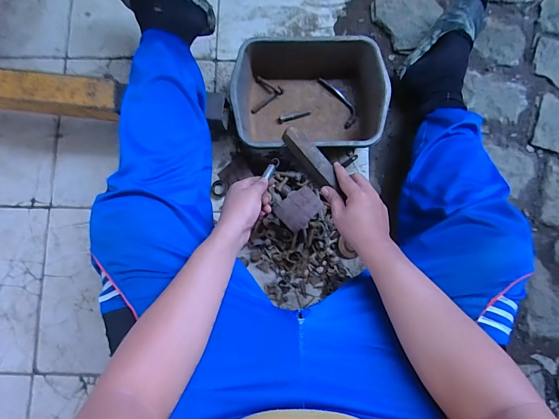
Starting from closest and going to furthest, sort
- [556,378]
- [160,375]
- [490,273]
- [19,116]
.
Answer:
[160,375] < [490,273] < [556,378] < [19,116]

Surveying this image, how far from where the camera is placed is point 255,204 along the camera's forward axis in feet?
1.68

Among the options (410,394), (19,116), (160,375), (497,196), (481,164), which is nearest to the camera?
(160,375)

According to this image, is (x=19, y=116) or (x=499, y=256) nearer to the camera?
(x=499, y=256)

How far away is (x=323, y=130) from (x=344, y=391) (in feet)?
1.95

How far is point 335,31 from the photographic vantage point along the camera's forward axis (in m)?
0.85

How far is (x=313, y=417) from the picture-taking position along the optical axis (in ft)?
1.21

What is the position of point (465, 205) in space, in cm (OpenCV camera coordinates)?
(30.6, -0.6, 53.5)

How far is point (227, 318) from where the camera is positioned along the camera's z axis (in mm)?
465

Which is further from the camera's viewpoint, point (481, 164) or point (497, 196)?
point (481, 164)

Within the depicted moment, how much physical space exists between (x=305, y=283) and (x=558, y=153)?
685mm

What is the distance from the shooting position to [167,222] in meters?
0.51

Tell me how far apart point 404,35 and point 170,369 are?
885mm

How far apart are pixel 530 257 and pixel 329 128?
502 mm

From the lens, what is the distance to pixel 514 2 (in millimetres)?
808

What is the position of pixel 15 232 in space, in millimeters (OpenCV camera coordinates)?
(-653, 56, 804)

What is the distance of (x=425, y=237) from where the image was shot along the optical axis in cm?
53.7

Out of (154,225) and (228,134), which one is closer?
(154,225)

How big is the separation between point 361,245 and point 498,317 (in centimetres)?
21.2

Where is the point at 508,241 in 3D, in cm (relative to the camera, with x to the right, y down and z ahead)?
(34.3, 4.8, 48.7)

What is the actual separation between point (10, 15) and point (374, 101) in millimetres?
989

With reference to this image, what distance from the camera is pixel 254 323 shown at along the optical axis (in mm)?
470

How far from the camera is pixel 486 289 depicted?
0.47 meters
